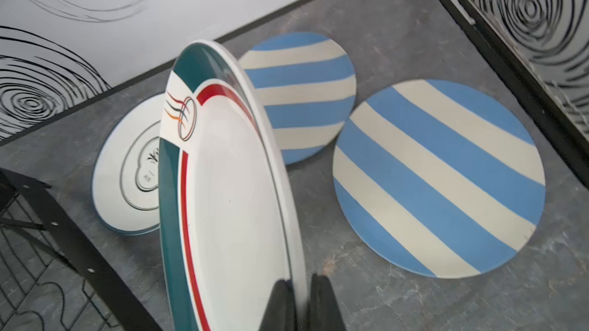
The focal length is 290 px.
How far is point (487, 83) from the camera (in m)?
0.332
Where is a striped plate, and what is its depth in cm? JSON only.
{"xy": [438, 166], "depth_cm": 30.6}
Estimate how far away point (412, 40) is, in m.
0.388
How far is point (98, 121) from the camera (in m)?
0.501
